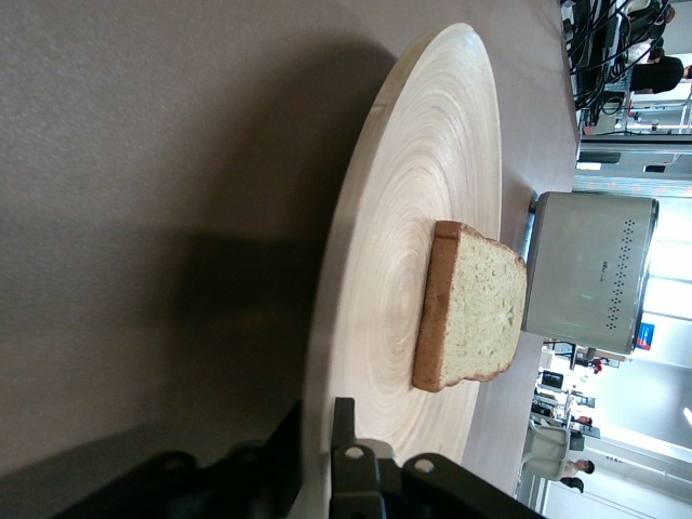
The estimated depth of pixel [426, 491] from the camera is 102 mm.
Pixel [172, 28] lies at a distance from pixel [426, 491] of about 146 mm.
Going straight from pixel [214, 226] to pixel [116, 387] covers 59 mm.
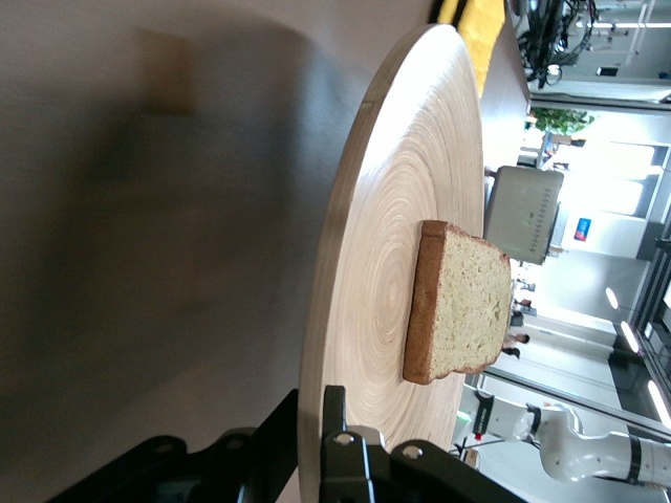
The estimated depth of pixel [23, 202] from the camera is 127 mm.
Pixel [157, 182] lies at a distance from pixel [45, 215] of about 45 mm.
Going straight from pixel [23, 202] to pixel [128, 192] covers 37 mm.
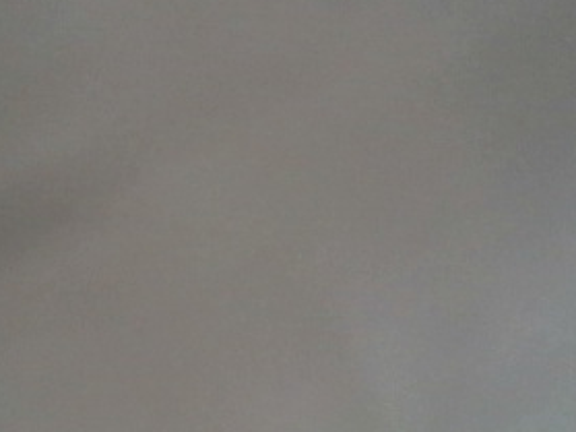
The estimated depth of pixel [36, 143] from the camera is 446 mm.
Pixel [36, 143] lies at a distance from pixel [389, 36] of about 216 mm.
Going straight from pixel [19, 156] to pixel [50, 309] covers 105 mm.
